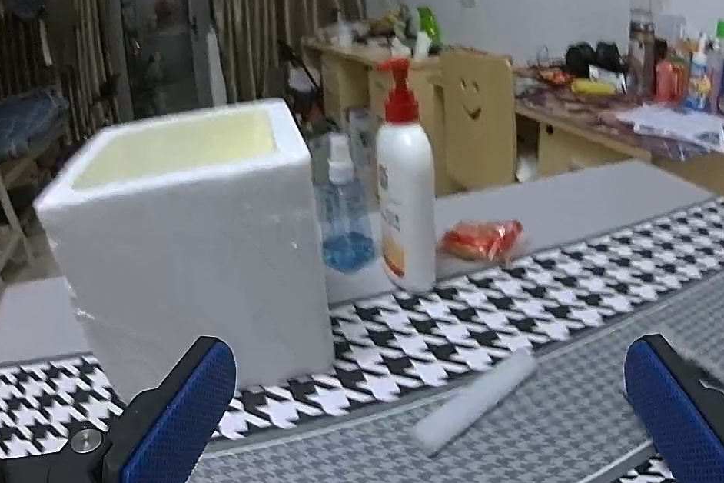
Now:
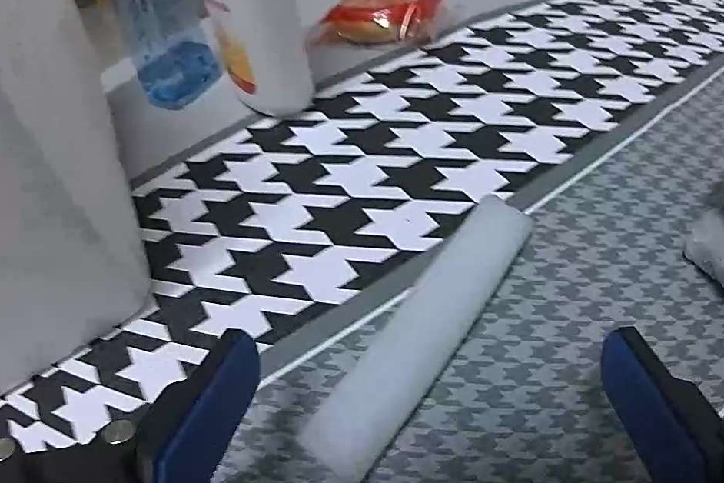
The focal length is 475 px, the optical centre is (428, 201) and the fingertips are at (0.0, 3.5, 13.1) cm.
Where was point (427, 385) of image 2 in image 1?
[473, 421]
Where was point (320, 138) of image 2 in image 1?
[436, 309]
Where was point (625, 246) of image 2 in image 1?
[586, 382]
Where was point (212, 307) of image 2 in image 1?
[369, 377]
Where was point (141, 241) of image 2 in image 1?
[332, 339]
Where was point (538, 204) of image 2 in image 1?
[545, 357]
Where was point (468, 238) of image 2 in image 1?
[505, 366]
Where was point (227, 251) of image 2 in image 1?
[379, 354]
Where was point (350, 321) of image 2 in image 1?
[440, 393]
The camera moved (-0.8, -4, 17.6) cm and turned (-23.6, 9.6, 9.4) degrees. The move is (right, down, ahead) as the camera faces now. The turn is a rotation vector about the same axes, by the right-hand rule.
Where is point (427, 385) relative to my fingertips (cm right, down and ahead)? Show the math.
Match in image 1: (473, 421)
Lens distortion: too large to triangulate
Estimated depth: about 13.3 cm
Right of the camera: about 0.0 cm
Down from the camera: about 5.4 cm
Offset = (right, down, depth) - fingertips = (0.0, 5.4, 13.3) - (0.0, 3.5, 13.1) = (0.0, 1.9, 0.2) cm
Between the fingers? no
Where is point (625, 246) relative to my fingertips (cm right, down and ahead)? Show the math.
Match in image 1: (586, 382)
Lens distortion: too large to triangulate
Estimated depth: about 16.7 cm
Right of the camera: about 7.4 cm
Down from the camera: about 1.7 cm
Offset = (right, down, depth) - fingertips = (7.4, 1.7, 16.7) - (0.0, 3.5, 13.1) = (7.4, -1.8, 3.6) cm
Between the fingers? no
